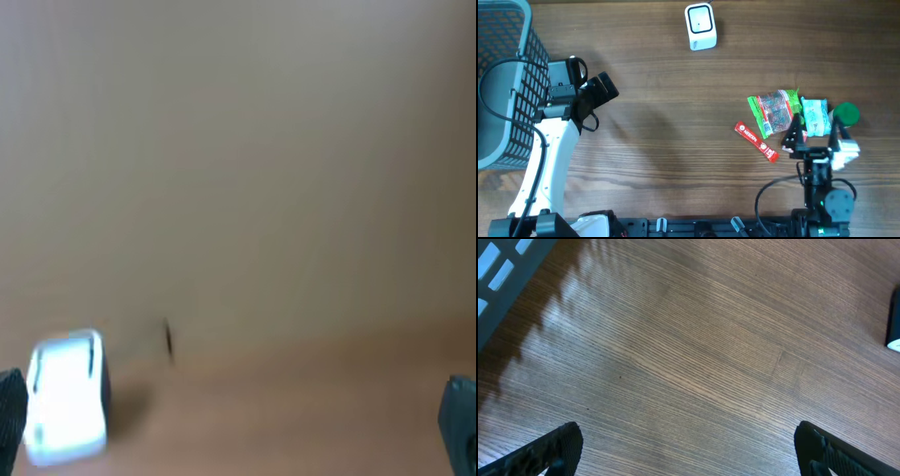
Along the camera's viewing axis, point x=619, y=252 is 24.2 centimeters out.
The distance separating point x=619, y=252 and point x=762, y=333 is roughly 19.5 centimeters.
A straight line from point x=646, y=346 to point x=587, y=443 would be 11.6 centimeters long.
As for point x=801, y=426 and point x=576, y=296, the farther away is point x=576, y=296.
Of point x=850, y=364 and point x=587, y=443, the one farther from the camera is point x=850, y=364.
